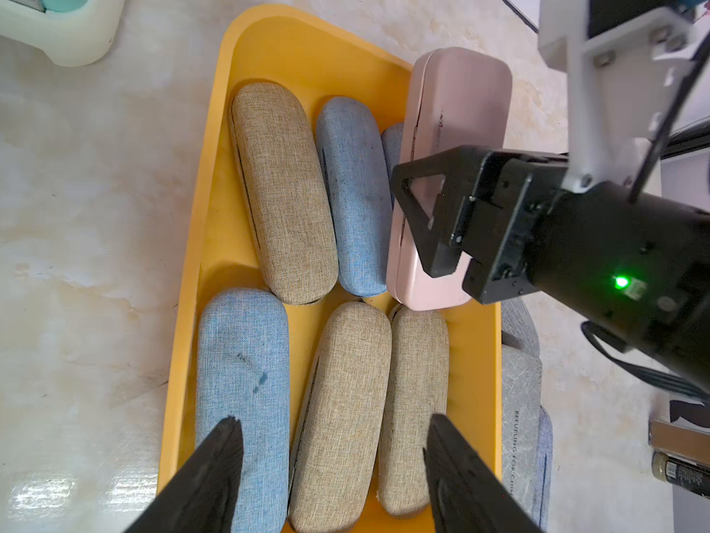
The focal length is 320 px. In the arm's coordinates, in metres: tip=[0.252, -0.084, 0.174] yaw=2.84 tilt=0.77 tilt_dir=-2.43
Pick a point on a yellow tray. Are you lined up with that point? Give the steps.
Yellow tray: at (279, 46)
Going straight down, the gripper lands at: (239, 372)
Gap right in the picture ≈ 0.016 m
Gap up in the picture ≈ 0.212 m
Picture right, in the arm's axes = (cos(yaw), sin(yaw)) = (cos(2.84), sin(2.84)) = (-0.955, 0.297)
Picture up, in the arm's axes = (-sin(yaw), cos(yaw)) = (-0.297, -0.955)
Move = gap right × picture right + gap up × picture up = 0.016 × (-0.955, 0.297) + 0.212 × (-0.297, -0.955) = (-0.078, -0.198) m
New position = tip + move = (0.252, -0.084) + (-0.078, -0.198) = (0.174, -0.282) m
Distance to move = √((-0.078)² + (-0.198)²) = 0.213 m
Lined up (within 0.02 m)? 0.213 ≥ 0.02, so no
